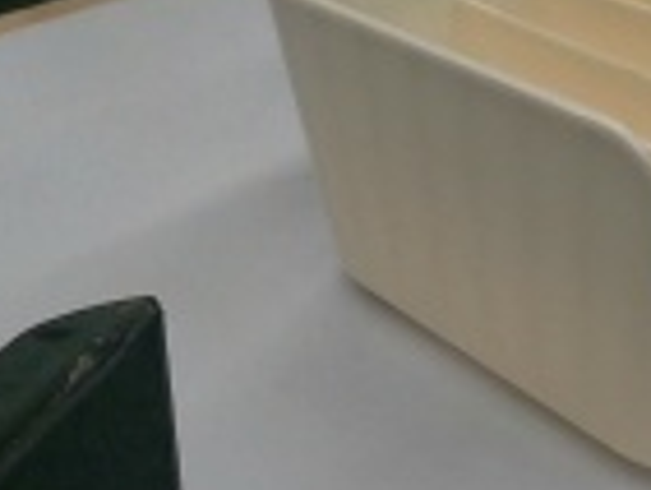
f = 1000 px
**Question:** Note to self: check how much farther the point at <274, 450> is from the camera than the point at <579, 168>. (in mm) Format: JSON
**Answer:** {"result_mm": 64}

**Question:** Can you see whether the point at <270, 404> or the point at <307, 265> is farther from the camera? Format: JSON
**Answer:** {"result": "point at <307, 265>"}

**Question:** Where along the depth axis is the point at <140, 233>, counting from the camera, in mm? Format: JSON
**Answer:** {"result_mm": 314}

